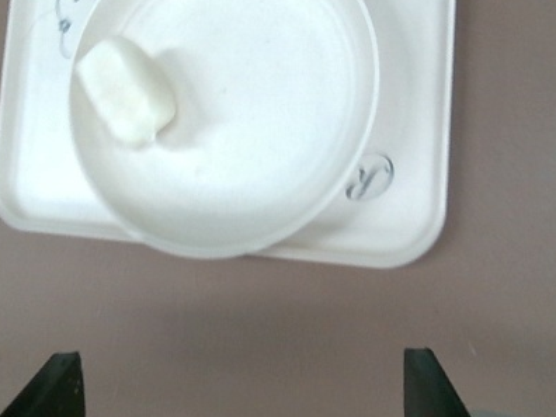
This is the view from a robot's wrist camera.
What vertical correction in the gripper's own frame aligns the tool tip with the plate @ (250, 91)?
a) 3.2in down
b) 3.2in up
b
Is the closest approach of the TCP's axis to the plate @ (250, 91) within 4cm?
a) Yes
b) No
b
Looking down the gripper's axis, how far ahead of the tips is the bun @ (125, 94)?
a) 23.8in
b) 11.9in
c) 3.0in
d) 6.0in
d
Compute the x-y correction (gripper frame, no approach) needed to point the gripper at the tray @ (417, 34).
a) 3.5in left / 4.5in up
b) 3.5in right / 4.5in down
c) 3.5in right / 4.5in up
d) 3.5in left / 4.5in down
c
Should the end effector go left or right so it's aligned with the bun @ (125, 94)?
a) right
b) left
b
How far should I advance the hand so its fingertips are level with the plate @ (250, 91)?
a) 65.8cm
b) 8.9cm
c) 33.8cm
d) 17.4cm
d
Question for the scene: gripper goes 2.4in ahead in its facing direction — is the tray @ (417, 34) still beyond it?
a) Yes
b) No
a
